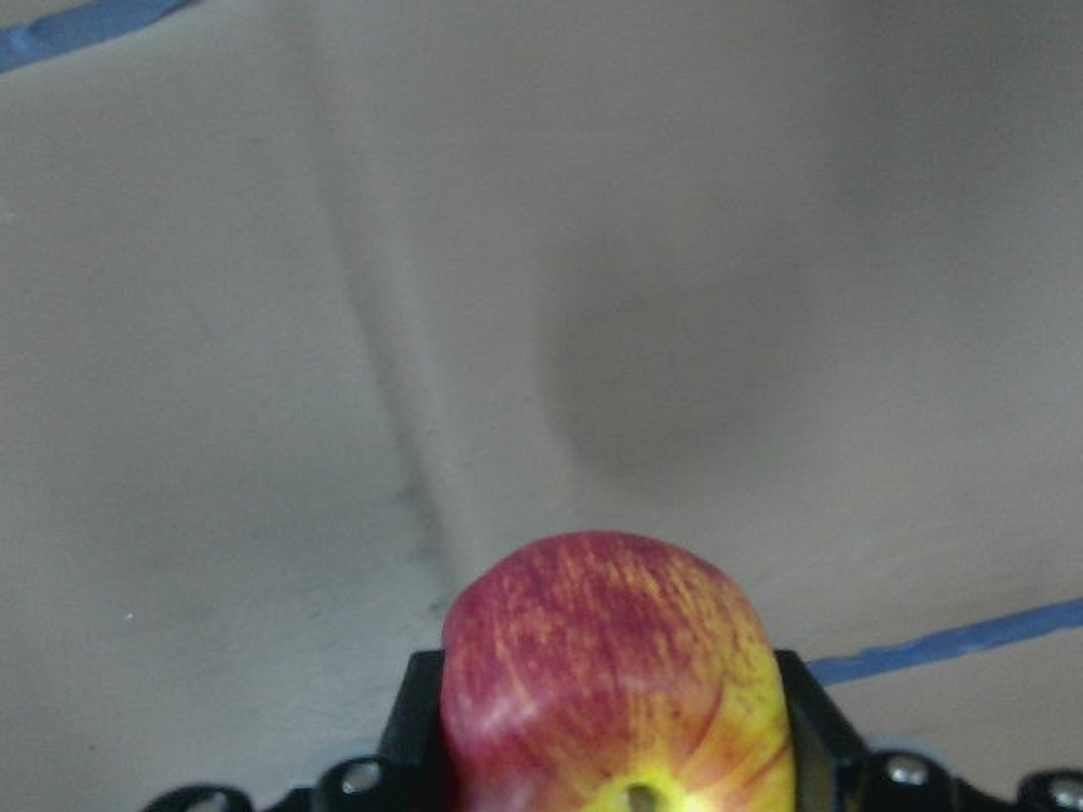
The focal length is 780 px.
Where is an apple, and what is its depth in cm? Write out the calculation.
Location: (615, 684)
Edge pixels: (444, 671), (777, 671)
Span in the image = 777 − 444 = 333 px
Actual span ≈ 5.6 cm
Distance from the camera = focal length × actual span ÷ span in the image = 780 × 5.6 ÷ 333 = 13.1 cm
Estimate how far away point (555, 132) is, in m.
0.21
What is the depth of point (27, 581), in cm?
24.3
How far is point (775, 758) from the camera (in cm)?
12.2
